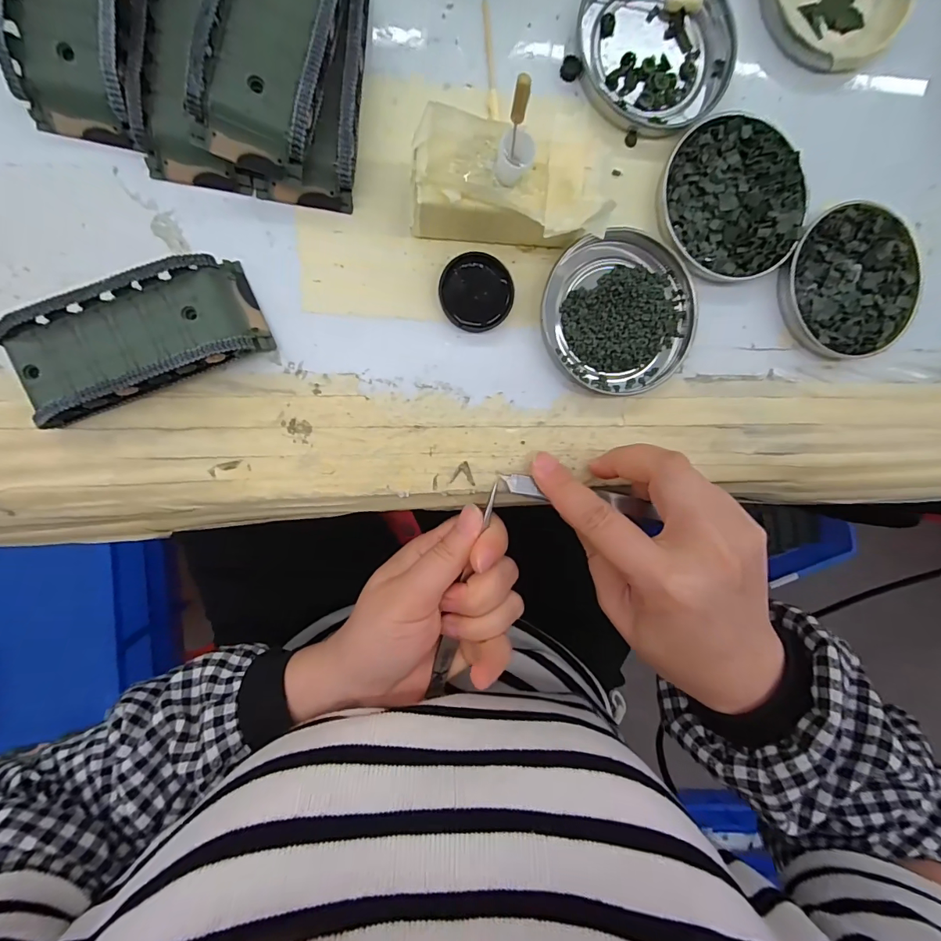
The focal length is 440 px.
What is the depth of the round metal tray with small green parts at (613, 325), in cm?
22.0
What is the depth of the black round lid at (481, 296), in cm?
21.3
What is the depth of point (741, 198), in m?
0.220
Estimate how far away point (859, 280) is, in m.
0.230
